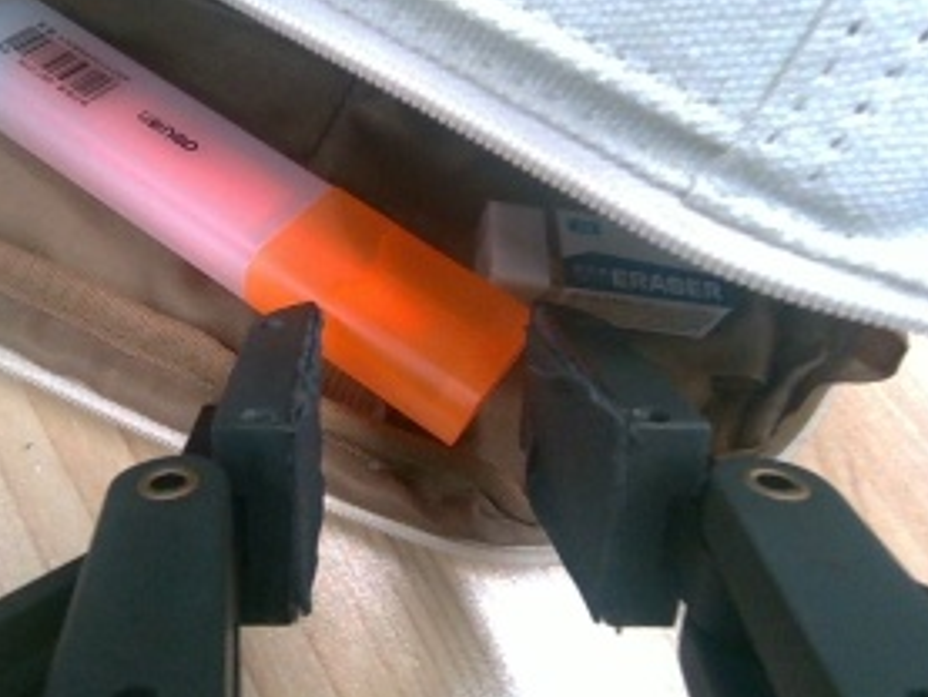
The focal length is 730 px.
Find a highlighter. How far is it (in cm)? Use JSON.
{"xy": [269, 229], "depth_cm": 10.7}
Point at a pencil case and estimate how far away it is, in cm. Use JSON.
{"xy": [768, 88], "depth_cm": 6.6}
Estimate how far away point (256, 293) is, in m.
0.113
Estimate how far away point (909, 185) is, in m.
0.064
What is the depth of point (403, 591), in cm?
12.1
